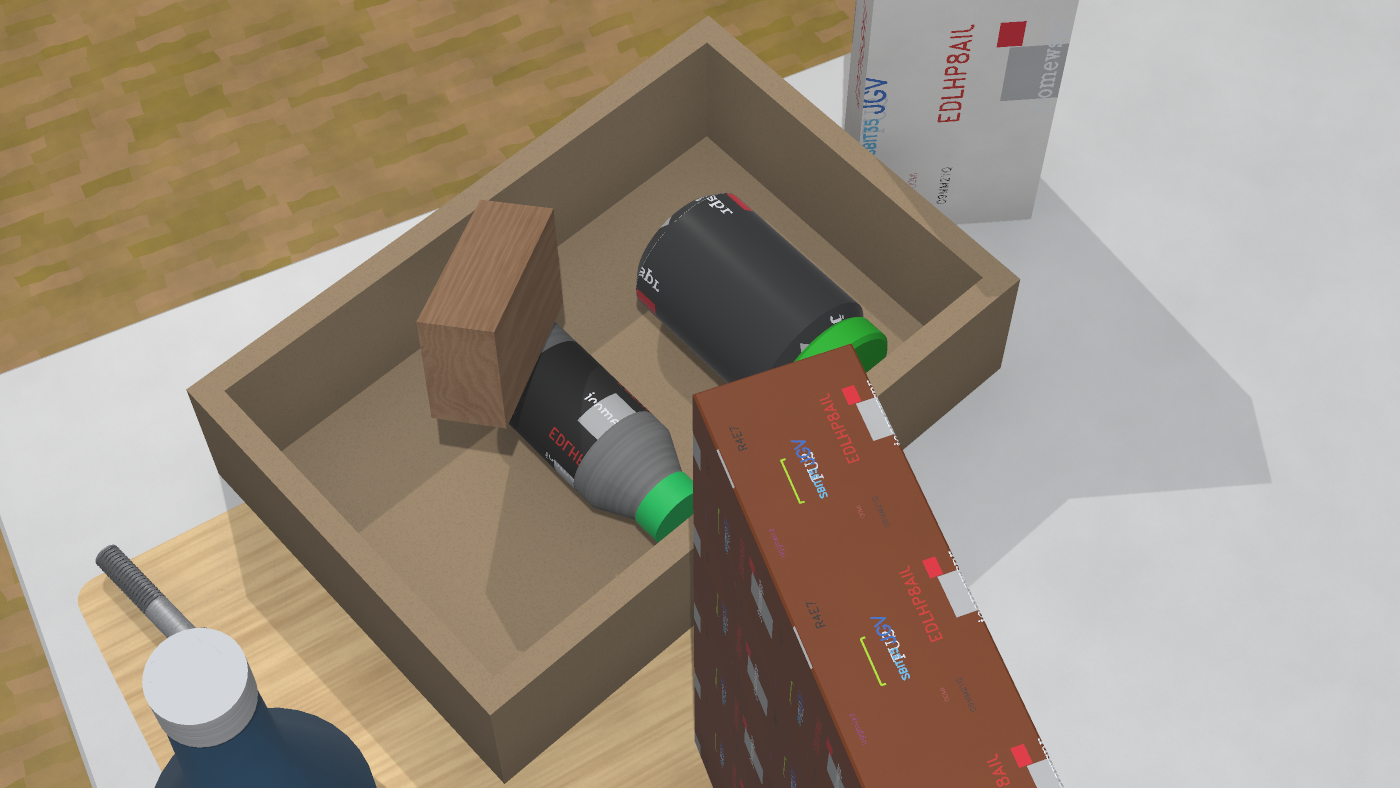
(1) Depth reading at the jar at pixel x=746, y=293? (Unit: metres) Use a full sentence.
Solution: The jar at pixel x=746, y=293 sits 0.992 m from the camera.
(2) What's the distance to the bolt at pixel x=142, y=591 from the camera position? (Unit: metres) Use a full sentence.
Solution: The camera sees the bolt at pixel x=142, y=591 at a depth of 0.977 m.
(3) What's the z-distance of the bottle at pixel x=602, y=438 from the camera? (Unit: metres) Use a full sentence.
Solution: In this image, the depth of the bottle at pixel x=602, y=438 is roughly 0.975 m.
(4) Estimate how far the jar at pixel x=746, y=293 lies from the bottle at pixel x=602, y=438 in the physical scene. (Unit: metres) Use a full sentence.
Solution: The segment joining the bottle at pixel x=602, y=438 and the jar at pixel x=746, y=293 has a length of 0.090 m.
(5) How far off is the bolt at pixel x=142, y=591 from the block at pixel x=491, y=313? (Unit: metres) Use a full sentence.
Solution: The bolt at pixel x=142, y=591 lies at a distance from the block at pixel x=491, y=313 of about 0.201 m.
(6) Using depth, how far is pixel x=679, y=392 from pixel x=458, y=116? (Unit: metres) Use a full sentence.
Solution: Going straight from pixel x=679, y=392 to pixel x=458, y=116 covers 1.040 m.
